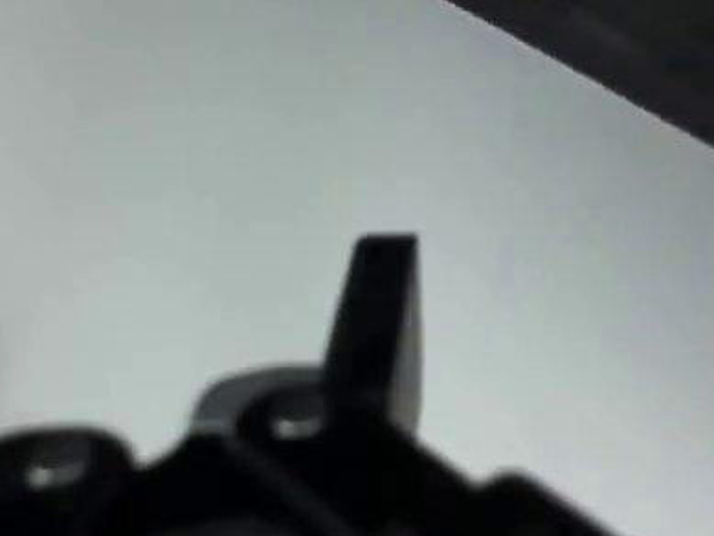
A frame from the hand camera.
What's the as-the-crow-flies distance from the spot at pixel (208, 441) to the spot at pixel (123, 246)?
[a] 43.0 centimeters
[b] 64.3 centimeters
[b]
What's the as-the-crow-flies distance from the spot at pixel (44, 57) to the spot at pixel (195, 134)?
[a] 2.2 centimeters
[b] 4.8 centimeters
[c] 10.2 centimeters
[c]
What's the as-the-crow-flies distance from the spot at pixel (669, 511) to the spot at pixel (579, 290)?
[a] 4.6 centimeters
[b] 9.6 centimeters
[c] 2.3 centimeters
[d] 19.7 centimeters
[d]
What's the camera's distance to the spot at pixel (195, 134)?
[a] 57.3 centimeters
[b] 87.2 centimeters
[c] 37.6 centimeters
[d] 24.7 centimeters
[b]
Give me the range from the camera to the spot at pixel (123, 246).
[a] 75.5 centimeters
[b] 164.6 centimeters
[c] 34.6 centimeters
[a]
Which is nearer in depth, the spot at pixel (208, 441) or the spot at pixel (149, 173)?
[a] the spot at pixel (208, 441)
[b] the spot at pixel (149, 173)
[a]
